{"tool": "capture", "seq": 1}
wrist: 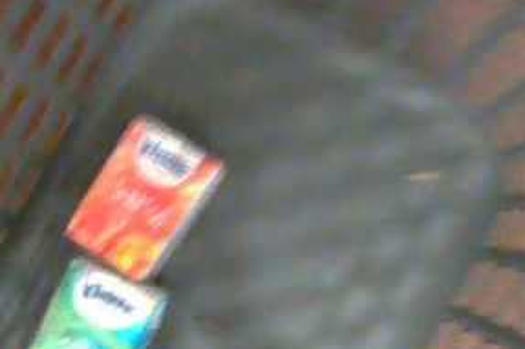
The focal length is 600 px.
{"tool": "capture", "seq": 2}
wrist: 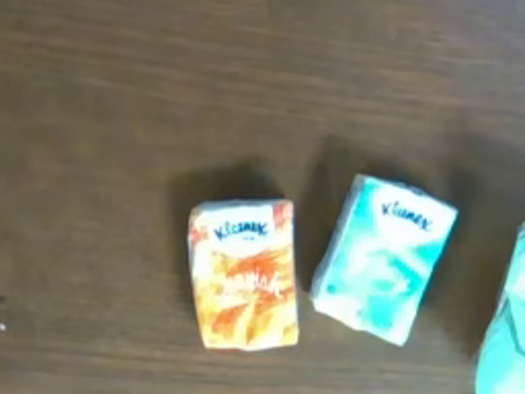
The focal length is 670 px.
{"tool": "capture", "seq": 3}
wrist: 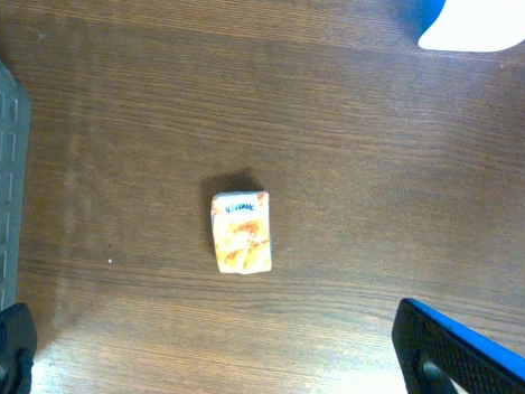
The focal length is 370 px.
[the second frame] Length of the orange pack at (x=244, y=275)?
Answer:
I'd say 78mm.
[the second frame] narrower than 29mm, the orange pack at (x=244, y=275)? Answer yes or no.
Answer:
no
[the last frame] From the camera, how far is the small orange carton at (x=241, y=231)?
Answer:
About 347mm.
